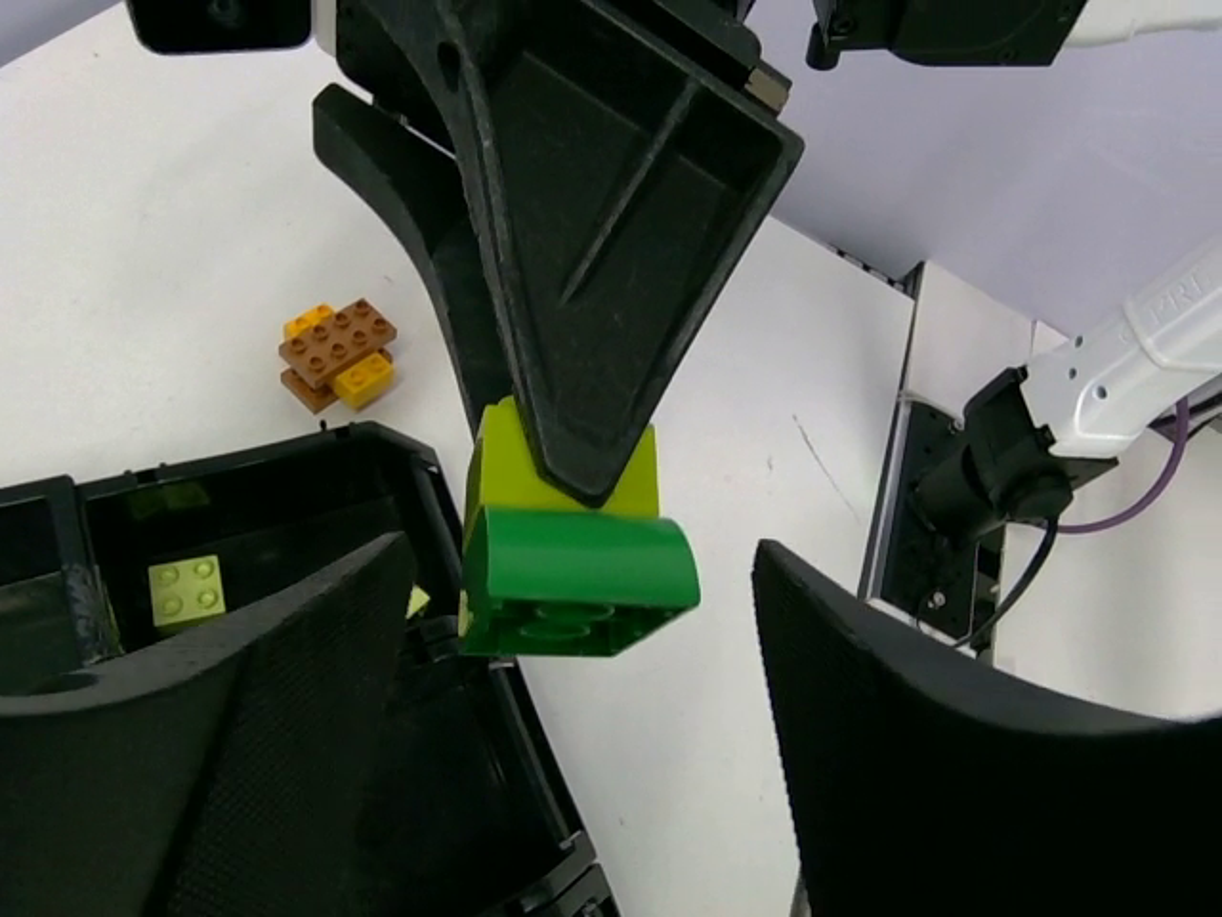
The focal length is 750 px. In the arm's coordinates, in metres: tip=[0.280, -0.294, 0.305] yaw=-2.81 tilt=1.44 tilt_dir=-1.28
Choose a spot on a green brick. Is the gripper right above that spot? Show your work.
Green brick: at (558, 583)
Going straight down, the gripper lands at: (578, 552)
Error right in the image ≈ -0.012 m
Error up in the image ≈ -0.021 m
Image right, in the arm's axes = (cos(yaw), sin(yaw)) = (cos(-2.81), sin(-2.81)) = (-0.946, -0.326)
Image up, in the arm's axes = (-sin(yaw), cos(yaw)) = (0.326, -0.946)
Move = error right * image right + error up * image up = -0.012 * (-0.946, -0.326) + (-0.021) * (0.326, -0.946) = (0.005, 0.024) m
Target = tip + move = (0.280, -0.294) + (0.005, 0.024) = (0.285, -0.270) m
Distance to move = sqrt(0.005^2 + 0.024^2) = 0.025 m
Lined up (within 0.02 m)? 0.025 >= 0.02, so no
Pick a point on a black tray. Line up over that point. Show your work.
Black tray: at (468, 830)
Going straight down, the gripper lands at: (578, 552)
Error right in the image ≈ 0.025 m (measured parallel to the ground, though from here the point appears left of the landing spot)
Error up in the image ≈ -0.023 m
Image right, in the arm's axes = (cos(yaw), sin(yaw)) = (cos(-2.81), sin(-2.81)) = (-0.946, -0.326)
Image up, in the arm's axes = (-sin(yaw), cos(yaw)) = (0.326, -0.946)
Move = error right * image right + error up * image up = 0.025 * (-0.946, -0.326) + (-0.023) * (0.326, -0.946) = (-0.031, 0.014) m
Target = tip + move = (0.280, -0.294) + (-0.031, 0.014) = (0.249, -0.280) m
Distance to move = sqrt((-0.031)^2 + 0.014^2) = 0.034 m
Lined up before the move (within 0.02 m)? 0.034 >= 0.02, so no
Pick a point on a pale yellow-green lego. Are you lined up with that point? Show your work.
Pale yellow-green lego: at (184, 587)
Going straight down, the gripper lands at: (578, 552)
Error right in the image ≈ -0.134 m
Error up in the image ≈ 0.076 m (measured parallel to the ground, though from here the point appears below the landing spot)
Image right, in the arm's axes = (cos(yaw), sin(yaw)) = (cos(-2.81), sin(-2.81)) = (-0.946, -0.326)
Image up, in the arm's axes = (-sin(yaw), cos(yaw)) = (0.326, -0.946)
Move = error right * image right + error up * image up = -0.134 * (-0.946, -0.326) + 0.076 * (0.326, -0.946) = (0.152, -0.028) m
Target = tip + move = (0.280, -0.294) + (0.152, -0.028) = (0.432, -0.322) m
Distance to move = sqrt(0.152^2 + (-0.028)^2) = 0.155 m
Lined up (within 0.02 m)? 0.155 >= 0.02, so no
